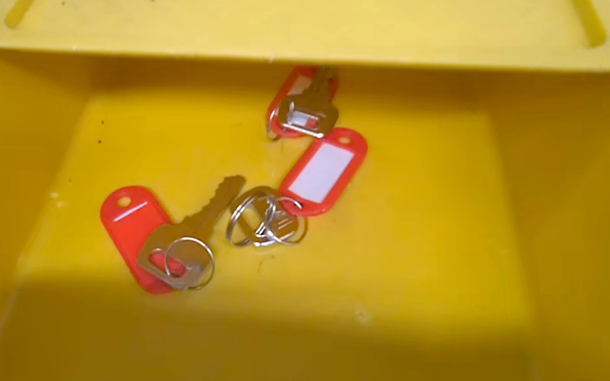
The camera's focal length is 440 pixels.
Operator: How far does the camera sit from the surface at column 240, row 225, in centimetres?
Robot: 16.4
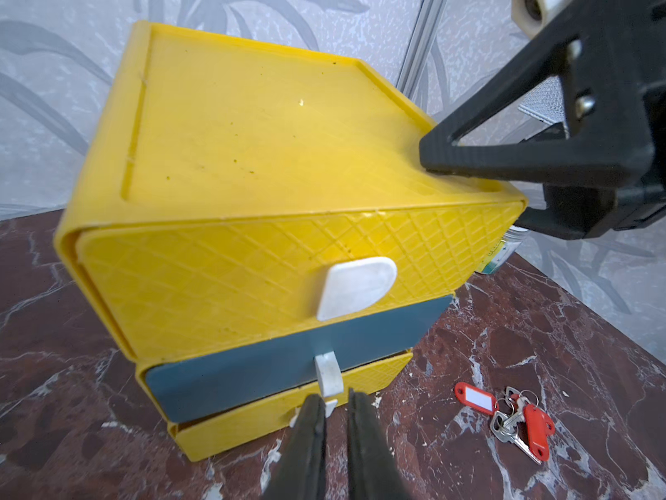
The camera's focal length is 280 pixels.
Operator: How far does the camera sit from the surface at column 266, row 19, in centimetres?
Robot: 41.4
